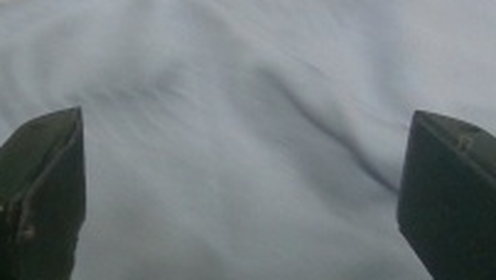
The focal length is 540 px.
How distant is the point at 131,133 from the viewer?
184mm

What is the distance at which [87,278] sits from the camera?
158 mm

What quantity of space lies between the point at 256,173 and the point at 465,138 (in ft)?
0.333

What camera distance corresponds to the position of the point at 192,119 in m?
0.191

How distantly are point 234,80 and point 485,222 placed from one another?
0.128 metres

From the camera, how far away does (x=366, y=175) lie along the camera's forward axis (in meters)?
0.187

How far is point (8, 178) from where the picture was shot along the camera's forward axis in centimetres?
7.2

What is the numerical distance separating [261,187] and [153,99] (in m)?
0.050

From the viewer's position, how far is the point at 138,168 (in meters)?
0.179

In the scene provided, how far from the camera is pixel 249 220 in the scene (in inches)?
6.98

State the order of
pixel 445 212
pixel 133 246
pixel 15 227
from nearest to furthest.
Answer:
pixel 15 227
pixel 445 212
pixel 133 246

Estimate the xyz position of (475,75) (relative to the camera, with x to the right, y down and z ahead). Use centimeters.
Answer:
(8.2, -2.4, 20.3)

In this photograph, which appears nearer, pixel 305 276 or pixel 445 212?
pixel 445 212

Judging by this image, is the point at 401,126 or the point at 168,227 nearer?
the point at 168,227

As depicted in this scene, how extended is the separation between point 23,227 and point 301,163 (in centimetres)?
12.9

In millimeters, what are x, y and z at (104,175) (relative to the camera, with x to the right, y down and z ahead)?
(-48, 12, 175)

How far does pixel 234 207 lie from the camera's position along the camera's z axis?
0.585ft

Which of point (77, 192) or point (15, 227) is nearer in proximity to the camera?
point (15, 227)

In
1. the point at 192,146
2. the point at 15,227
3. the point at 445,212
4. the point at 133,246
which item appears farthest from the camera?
the point at 192,146

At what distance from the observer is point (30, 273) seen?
0.071 metres

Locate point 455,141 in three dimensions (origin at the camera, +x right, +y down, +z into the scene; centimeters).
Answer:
(3.3, 0.0, 9.0)

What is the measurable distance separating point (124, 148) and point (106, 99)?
20mm

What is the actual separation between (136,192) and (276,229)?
0.155 ft
